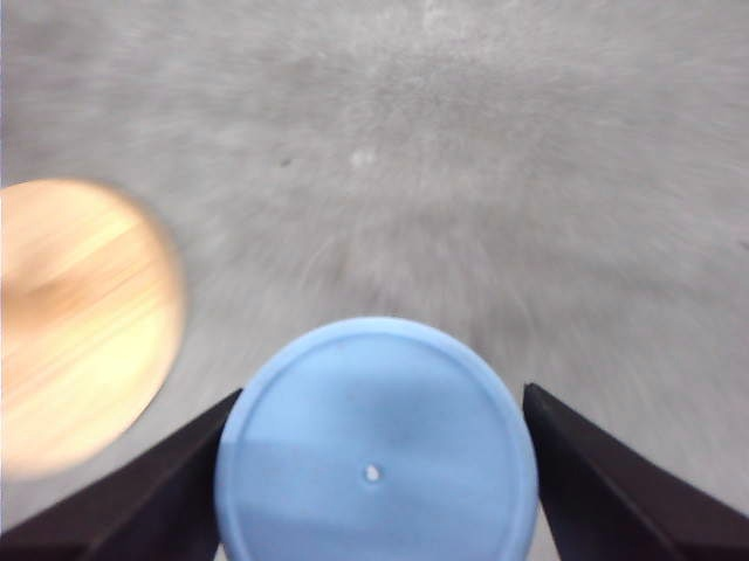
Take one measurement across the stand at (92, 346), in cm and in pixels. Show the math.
Real size ≈ 13.5 cm
Endpoints: (91, 183), (93, 454)
Apparent size = sqrt((93 - 91)^2 + (454 - 183)^2) = 271 px
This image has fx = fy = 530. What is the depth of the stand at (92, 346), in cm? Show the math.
Depth = focal length * real size / apparent size = 530 * 13.5 / 271 = 26.4 cm
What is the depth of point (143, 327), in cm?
25.5
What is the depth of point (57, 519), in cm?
7.3
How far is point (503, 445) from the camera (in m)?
0.090
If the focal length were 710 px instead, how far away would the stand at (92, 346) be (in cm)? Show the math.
Depth = focal length * real size / apparent size = 710 * 13.5 / 271 = 35.4 cm
